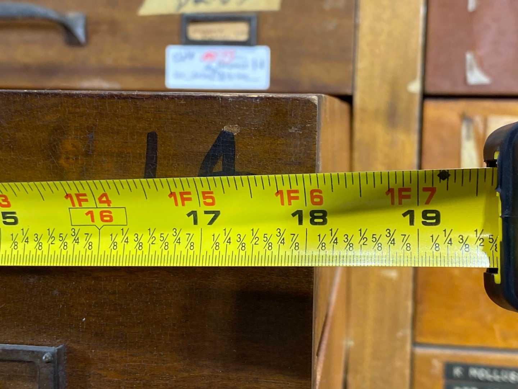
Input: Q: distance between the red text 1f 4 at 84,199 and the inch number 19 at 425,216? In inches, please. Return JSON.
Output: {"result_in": 3.4}
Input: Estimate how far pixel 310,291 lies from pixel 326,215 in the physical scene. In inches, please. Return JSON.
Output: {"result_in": 0.8}
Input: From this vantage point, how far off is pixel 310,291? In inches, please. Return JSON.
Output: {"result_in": 5.3}
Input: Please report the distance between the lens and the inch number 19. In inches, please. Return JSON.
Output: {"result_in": 5.3}
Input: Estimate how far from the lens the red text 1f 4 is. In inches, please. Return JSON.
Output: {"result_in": 5.4}
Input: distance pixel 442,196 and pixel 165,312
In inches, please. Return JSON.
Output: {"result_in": 3.0}
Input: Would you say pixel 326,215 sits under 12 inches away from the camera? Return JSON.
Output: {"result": true}
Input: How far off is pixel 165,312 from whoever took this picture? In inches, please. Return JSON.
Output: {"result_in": 5.5}
